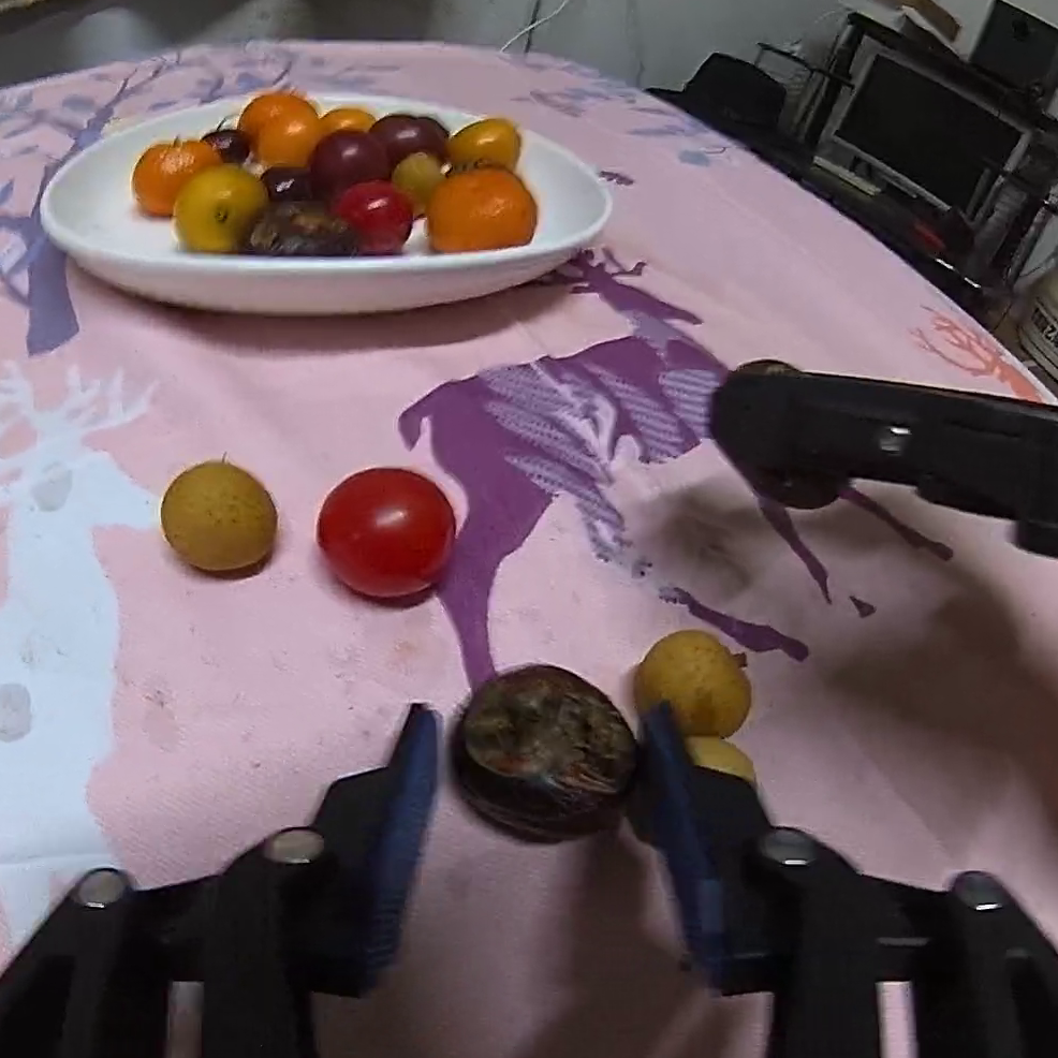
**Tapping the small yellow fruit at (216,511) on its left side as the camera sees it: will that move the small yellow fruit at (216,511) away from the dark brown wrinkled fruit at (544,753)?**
no

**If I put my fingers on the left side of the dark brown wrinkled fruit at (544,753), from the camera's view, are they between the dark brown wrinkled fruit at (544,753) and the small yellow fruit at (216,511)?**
yes

